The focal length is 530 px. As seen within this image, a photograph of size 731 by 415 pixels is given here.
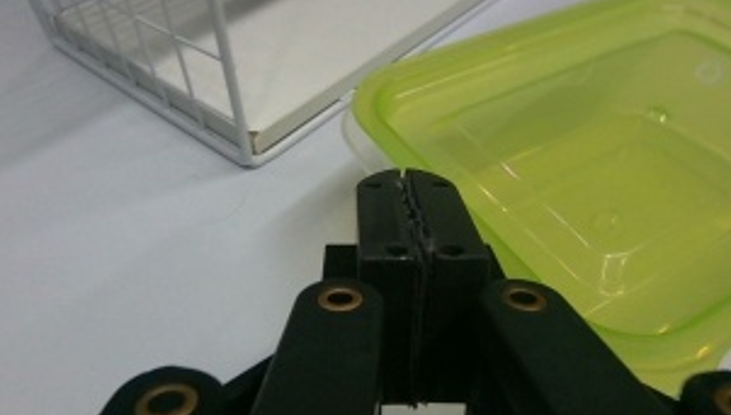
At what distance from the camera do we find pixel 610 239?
18.2 centimetres

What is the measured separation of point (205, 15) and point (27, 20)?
4.39 inches

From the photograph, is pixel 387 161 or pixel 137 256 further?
pixel 137 256

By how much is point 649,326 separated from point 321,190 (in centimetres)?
11.5

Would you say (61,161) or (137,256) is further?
(61,161)

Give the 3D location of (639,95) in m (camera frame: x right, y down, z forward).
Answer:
(0.119, -0.048, 0.229)

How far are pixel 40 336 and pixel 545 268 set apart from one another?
0.157m

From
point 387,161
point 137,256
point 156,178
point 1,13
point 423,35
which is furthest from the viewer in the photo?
point 1,13

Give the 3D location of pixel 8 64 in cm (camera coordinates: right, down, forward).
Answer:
(-17.7, -7.1, 25.4)

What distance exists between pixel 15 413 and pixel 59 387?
1.2 centimetres

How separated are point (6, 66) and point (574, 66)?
0.268m

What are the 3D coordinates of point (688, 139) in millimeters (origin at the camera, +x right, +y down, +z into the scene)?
(131, -28, 215)

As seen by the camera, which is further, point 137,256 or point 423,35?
point 423,35

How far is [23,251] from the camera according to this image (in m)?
0.175

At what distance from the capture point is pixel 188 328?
0.510ft

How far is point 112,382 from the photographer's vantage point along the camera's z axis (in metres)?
0.144

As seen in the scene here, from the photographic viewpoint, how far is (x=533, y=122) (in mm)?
217

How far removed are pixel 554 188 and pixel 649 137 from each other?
2.13 inches

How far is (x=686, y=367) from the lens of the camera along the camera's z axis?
102 mm

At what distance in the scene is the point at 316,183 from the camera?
0.648 feet

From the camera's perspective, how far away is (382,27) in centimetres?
25.0

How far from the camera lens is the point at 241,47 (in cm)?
23.7

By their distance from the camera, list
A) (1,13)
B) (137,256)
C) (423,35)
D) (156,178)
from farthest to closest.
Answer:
(1,13), (423,35), (156,178), (137,256)
